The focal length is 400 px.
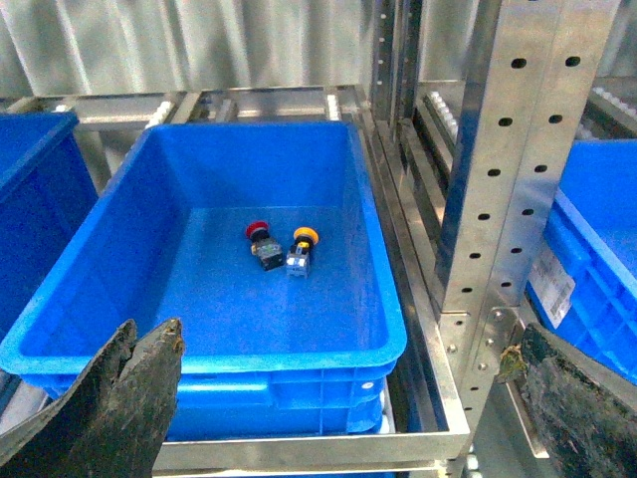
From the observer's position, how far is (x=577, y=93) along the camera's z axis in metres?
0.304

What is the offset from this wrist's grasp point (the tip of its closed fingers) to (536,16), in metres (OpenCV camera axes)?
(0.145, -0.182, 0.174)

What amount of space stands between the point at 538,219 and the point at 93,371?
15.73 inches

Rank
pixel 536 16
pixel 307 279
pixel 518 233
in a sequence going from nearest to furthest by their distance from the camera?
pixel 536 16, pixel 518 233, pixel 307 279

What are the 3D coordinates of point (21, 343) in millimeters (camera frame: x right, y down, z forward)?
(-255, 85, 336)

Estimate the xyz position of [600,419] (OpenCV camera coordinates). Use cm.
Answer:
(5.3, 3.3, 7.4)

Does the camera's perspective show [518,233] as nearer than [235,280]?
Yes

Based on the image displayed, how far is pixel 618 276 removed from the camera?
373 millimetres

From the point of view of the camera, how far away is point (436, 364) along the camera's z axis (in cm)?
45.0

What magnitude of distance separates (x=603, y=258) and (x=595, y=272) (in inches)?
0.67

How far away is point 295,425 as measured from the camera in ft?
1.335

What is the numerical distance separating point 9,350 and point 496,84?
0.450 metres

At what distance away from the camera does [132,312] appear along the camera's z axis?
0.533 m

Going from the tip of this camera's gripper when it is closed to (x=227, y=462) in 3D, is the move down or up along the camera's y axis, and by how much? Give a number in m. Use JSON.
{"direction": "down", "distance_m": 0.202}

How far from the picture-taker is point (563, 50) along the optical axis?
0.940 ft

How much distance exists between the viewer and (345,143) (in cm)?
68.4

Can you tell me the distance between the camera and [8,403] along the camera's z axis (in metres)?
0.436

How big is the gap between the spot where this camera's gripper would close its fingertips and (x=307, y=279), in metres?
0.505

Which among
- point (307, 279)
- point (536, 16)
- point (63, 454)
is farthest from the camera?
point (307, 279)

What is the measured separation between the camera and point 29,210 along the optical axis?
546 mm

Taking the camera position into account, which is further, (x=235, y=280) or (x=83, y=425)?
(x=235, y=280)

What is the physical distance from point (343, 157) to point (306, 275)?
0.233 meters

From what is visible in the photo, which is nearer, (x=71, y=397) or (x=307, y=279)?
(x=71, y=397)

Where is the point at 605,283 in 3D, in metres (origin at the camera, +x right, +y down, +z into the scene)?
(0.285, 0.039, 0.390)

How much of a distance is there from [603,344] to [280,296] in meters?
0.391

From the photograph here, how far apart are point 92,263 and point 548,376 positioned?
0.471m

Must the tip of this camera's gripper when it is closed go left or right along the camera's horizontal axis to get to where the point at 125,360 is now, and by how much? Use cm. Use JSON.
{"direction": "left", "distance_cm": 4.8}
